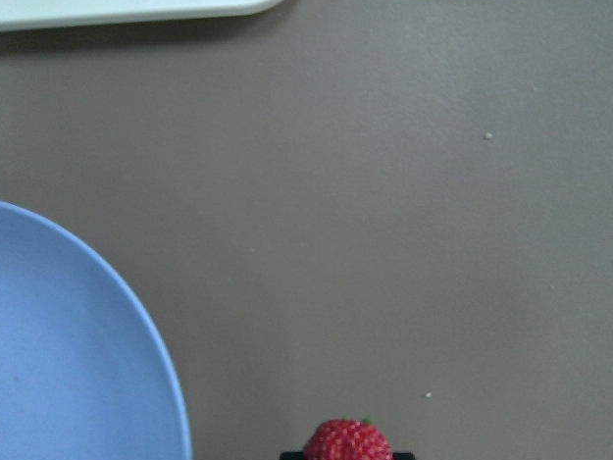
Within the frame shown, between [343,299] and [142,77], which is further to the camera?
[142,77]

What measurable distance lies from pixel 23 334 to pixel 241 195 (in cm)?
11.9

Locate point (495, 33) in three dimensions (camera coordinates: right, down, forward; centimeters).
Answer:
(9.1, -9.4, 21.6)

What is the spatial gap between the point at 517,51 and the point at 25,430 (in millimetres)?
287

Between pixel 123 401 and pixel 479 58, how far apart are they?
227 mm

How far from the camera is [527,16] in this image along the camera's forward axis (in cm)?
21.6

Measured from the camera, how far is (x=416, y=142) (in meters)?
0.212

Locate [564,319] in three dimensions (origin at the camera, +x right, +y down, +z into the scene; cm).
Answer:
(11.2, 3.9, 19.7)

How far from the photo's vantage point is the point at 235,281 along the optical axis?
0.209 meters

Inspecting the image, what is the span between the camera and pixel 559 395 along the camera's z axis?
0.632 ft

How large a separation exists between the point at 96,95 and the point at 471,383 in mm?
224

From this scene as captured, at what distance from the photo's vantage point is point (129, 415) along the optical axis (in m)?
0.198

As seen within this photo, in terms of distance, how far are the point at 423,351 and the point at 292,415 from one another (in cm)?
6.4

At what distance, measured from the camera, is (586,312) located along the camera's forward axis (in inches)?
7.73

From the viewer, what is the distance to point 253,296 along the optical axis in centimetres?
20.7

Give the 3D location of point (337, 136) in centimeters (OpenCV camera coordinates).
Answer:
(1.5, -4.4, 21.5)

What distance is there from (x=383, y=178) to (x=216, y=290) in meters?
0.093

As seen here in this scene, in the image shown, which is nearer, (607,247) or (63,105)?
(607,247)

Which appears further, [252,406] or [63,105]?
[63,105]

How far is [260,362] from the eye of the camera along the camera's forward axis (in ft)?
0.667

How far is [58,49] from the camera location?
0.762ft
